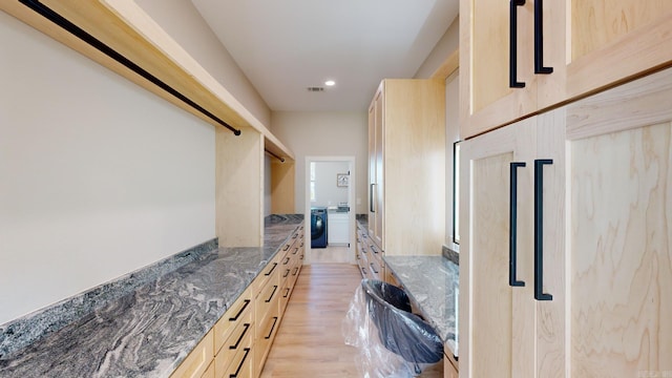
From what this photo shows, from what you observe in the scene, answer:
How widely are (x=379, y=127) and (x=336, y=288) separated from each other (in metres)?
2.39

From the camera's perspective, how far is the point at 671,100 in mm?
402

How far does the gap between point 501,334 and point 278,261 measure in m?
2.33

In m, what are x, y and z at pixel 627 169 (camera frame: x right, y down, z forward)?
(0.48, -0.03, 0.47)

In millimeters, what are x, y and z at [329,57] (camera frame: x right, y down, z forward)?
(-75, -1453, 3139)

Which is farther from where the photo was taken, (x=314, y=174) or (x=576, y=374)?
(x=314, y=174)

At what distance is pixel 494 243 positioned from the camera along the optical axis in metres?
0.82

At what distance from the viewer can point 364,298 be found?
168 centimetres

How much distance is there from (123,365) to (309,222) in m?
4.47

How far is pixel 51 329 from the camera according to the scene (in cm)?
109

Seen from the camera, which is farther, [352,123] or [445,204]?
[352,123]

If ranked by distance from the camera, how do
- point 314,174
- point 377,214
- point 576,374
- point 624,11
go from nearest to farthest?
point 624,11 < point 576,374 < point 377,214 < point 314,174

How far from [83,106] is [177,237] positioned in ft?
3.47

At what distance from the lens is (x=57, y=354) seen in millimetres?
957

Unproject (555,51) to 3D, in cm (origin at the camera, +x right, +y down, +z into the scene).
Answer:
(46, -29, 60)

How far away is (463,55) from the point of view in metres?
0.98

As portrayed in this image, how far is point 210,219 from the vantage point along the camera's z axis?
256 cm

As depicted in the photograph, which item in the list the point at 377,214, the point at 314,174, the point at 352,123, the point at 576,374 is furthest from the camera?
the point at 314,174

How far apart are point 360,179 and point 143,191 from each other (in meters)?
4.02

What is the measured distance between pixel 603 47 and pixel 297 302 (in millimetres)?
3618

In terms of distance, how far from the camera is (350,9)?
2.31 meters

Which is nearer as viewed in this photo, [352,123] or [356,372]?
[356,372]

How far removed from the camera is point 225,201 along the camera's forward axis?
8.79 ft
